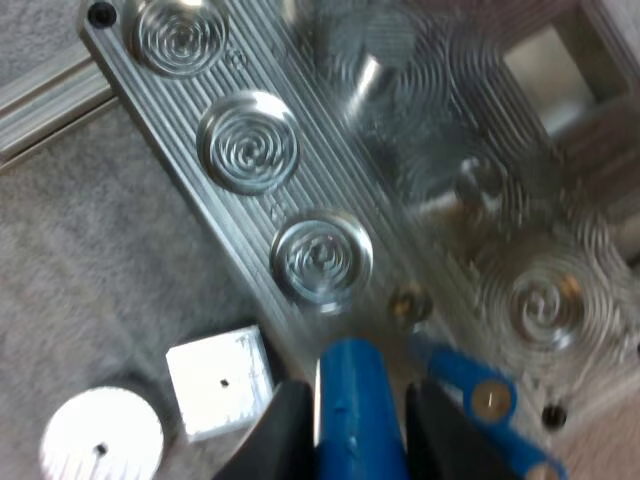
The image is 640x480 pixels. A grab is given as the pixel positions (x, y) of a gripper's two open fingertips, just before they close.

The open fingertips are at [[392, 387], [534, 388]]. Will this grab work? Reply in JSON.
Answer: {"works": true}

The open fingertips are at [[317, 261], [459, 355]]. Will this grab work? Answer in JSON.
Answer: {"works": false, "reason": "finger_hits_object"}

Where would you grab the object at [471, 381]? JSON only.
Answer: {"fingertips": [[435, 420], [492, 333]]}

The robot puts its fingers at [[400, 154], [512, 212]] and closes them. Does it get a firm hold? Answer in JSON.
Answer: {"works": true}

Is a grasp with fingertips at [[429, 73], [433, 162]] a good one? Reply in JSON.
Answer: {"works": false, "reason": "finger_hits_object"}

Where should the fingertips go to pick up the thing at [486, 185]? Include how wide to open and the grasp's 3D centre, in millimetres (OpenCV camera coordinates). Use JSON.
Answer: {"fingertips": [[435, 147], [468, 246]], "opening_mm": 39, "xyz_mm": [46, -20, 228]}

